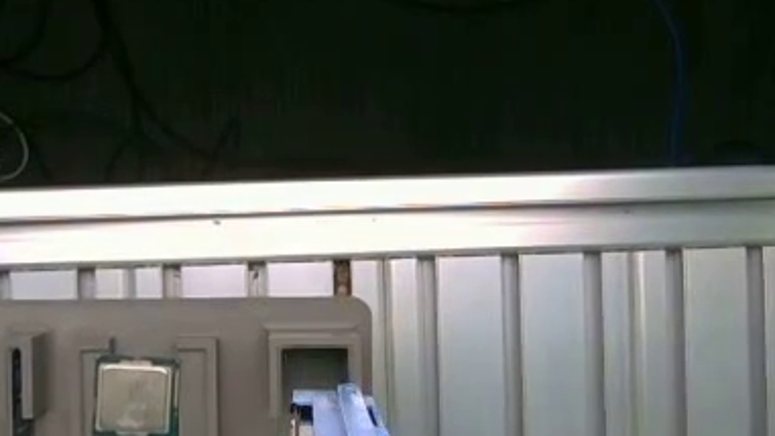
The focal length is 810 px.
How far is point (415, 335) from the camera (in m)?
0.379
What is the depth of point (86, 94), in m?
1.201
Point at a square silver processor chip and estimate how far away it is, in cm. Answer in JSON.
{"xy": [133, 388], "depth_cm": 35.5}
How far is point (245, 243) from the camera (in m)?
0.376
